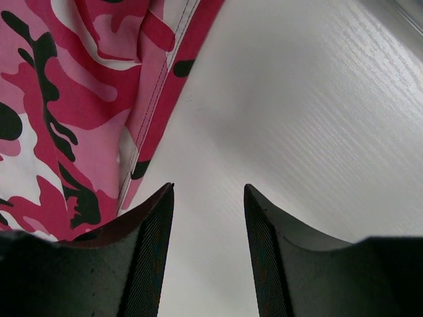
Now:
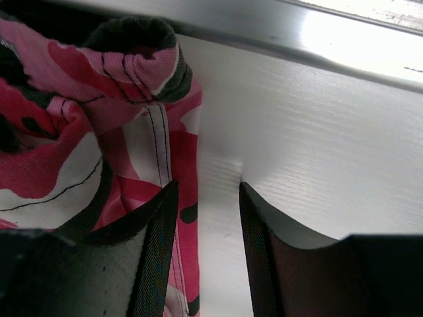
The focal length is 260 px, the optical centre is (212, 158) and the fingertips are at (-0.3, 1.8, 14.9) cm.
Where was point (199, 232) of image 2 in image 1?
[182, 94]
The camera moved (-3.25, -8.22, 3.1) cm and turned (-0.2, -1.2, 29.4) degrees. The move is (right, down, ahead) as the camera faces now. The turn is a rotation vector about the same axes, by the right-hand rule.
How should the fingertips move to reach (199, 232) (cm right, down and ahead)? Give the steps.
Same point in image 1: (182, 94)
Lens distortion: small
Corrected for the turn = (182, 94) rotated by (0.2, 1.2, -29.4) degrees = (160, 115)
Disparity in y = 115 - 232 = -117 px
Pixels from centre = 115 - 158 = -43 px
Depth = (focal length · move down - pixels from centre · move ahead) / disparity = (260 · (-8.22) - (-43) · 3.1) / (-117) = (-2137.2 - (-133.3)) / (-117) = -2003.9 / (-117) = 17.1 cm
Right of the camera = (x - centre x) · depth / focal length = (199 - 212) · 17.1 / 260 = -0.9 cm
Down from the camera = (y - centre y) · depth / focal length = (232 - 158) · 17.1 / 260 = 4.9 cm
From the fingertips = (right, down, depth) - fingertips = (-0.9, 4.9, 17.1) - (-0.3, 1.8, 14.9) = (-0.6, 3.1, 2.2) cm
Between the fingers? no
